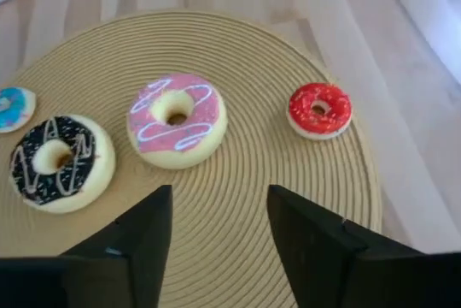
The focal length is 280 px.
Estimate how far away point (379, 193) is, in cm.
20.3
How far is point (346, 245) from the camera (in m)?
0.063
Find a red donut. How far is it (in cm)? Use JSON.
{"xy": [318, 108], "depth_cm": 22.7}
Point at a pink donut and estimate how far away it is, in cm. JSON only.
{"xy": [175, 146], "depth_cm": 20.7}
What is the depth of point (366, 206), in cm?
20.0
